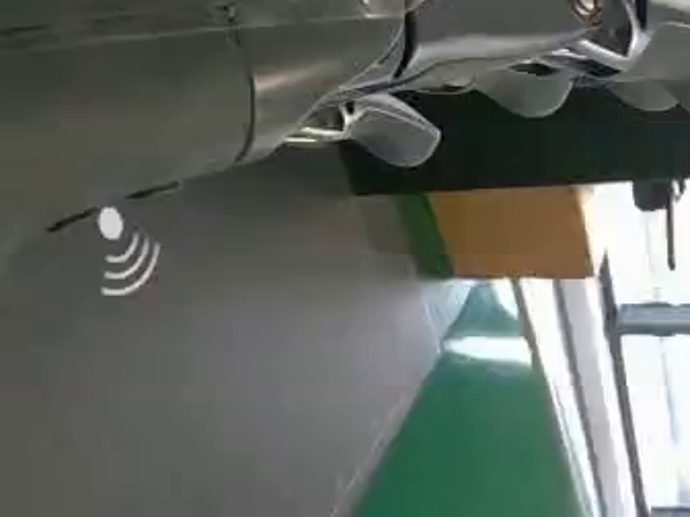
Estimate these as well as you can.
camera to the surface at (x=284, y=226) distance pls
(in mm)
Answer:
481 mm.
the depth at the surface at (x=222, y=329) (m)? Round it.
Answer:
It's 0.43 m away.
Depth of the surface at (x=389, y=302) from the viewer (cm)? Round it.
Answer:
59 cm, roughly.
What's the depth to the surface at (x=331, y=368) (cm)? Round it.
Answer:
51 cm, roughly.
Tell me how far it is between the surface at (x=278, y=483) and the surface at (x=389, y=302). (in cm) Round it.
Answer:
They're about 17 cm apart.
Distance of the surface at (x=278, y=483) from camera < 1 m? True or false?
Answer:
True
